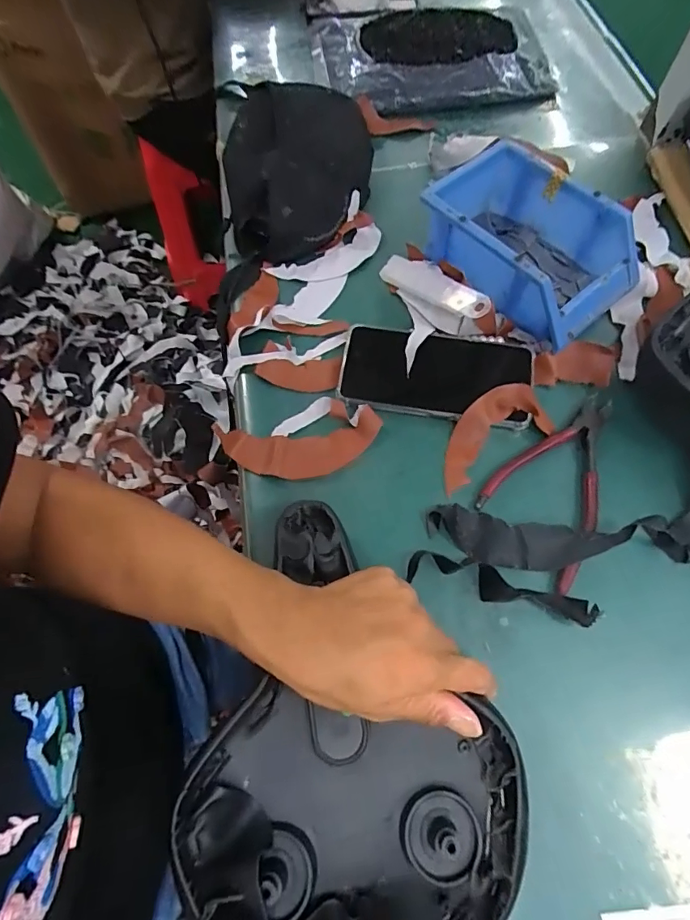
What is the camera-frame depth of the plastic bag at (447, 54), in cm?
60.5
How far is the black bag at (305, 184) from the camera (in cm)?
50.4
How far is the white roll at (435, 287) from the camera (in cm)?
43.3
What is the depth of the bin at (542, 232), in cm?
42.8
